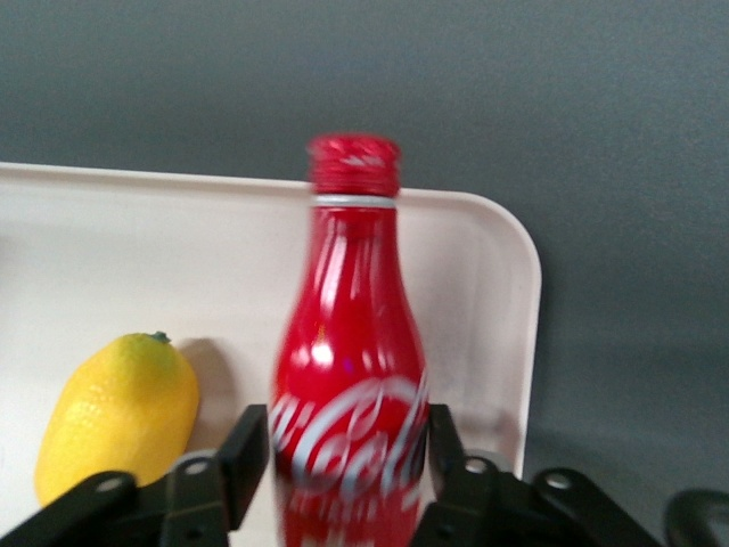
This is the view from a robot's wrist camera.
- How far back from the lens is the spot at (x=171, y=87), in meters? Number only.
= 0.226
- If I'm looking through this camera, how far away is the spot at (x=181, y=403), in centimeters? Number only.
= 17.7
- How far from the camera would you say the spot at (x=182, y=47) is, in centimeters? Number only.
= 22.7
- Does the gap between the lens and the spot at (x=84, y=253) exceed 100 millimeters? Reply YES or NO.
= YES
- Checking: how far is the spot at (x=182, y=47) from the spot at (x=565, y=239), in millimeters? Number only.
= 213
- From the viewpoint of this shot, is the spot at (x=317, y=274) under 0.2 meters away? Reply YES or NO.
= YES
